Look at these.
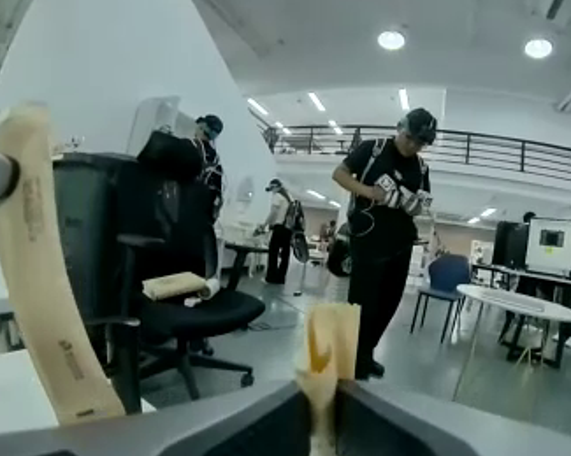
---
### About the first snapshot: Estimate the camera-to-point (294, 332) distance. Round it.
203 cm

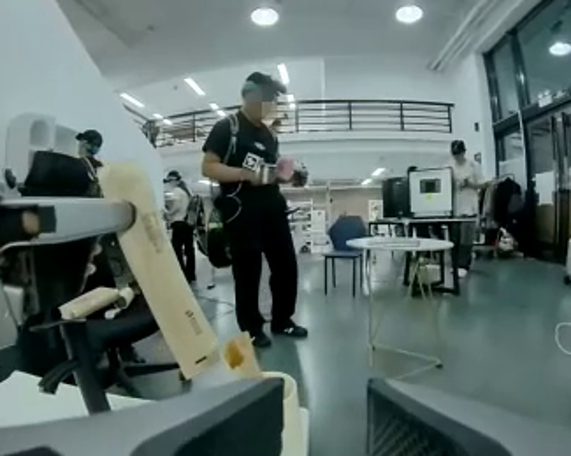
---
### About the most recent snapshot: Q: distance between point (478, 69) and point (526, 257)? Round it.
394 cm

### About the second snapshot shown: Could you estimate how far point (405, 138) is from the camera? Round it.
548 cm

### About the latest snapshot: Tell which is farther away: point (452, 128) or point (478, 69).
Point (452, 128)

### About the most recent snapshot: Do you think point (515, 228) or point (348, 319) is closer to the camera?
Point (348, 319)

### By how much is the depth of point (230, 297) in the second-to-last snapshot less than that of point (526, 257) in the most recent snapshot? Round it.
213 cm

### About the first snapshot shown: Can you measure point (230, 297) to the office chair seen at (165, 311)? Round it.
36 cm

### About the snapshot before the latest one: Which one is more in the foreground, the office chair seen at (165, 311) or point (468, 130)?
The office chair seen at (165, 311)

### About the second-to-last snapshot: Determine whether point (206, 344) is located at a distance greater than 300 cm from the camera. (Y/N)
N

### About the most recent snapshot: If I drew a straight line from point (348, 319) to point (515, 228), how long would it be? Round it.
372 cm

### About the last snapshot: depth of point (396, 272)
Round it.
335 cm

